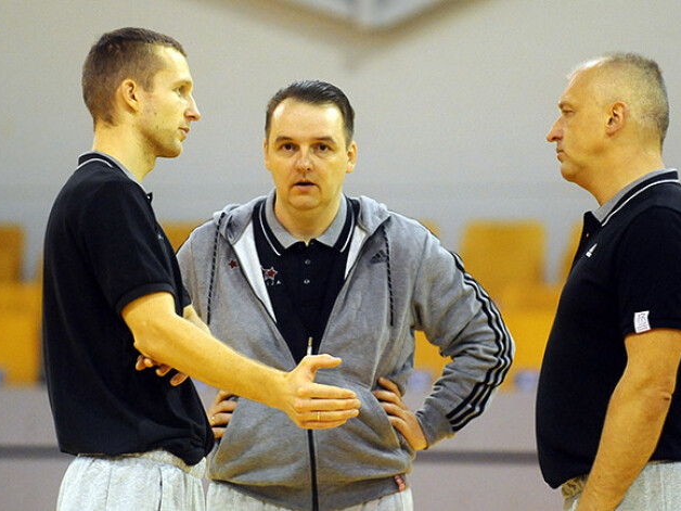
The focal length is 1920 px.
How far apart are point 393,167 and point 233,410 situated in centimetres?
985

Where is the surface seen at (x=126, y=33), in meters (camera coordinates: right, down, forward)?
(-0.62, -0.65, 5.60)

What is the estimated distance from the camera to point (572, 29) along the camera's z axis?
16134mm

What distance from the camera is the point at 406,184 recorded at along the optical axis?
630 inches

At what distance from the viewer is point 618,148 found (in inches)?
227

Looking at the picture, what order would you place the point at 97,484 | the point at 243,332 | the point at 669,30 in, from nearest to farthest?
1. the point at 97,484
2. the point at 243,332
3. the point at 669,30

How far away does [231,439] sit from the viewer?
6279mm

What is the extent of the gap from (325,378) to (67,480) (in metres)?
1.46

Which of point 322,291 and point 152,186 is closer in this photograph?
point 322,291

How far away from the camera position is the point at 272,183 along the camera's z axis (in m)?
15.6

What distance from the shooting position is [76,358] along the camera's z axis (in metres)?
4.98

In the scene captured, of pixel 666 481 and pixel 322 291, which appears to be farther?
pixel 322 291

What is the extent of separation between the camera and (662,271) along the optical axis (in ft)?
16.7

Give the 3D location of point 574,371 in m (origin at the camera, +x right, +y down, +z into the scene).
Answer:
(0.67, 0.33, 5.49)

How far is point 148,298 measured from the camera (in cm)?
481

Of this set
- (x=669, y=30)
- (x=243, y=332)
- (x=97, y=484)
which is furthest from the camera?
(x=669, y=30)

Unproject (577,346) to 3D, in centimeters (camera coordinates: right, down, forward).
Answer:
(68, 26, 548)

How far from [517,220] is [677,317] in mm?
10252

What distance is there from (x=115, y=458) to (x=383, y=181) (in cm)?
1119

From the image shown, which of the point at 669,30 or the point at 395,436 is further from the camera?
the point at 669,30

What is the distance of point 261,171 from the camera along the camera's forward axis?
16346mm

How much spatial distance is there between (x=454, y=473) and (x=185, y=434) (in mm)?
6698

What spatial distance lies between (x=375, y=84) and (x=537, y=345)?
4077 millimetres
